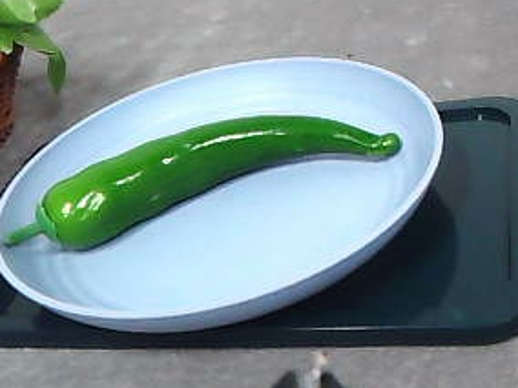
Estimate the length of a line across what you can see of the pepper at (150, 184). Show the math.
Real span: about 14.4 cm
Edge pixels: (35, 220), (349, 124)
Span in pixels = sqrt((349 - 35)^2 + (220 - 124)^2) = 328 px
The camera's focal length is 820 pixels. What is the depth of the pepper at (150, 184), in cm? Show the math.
Depth = focal length * real span / span in pixels = 820 * 14.4 / 328 = 36.0 cm
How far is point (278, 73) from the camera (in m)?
0.416
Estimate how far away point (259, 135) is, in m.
0.373
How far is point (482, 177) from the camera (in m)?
0.361
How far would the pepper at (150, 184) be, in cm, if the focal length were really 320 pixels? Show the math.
Depth = focal length * real span / span in pixels = 320 * 14.4 / 328 = 14.0 cm
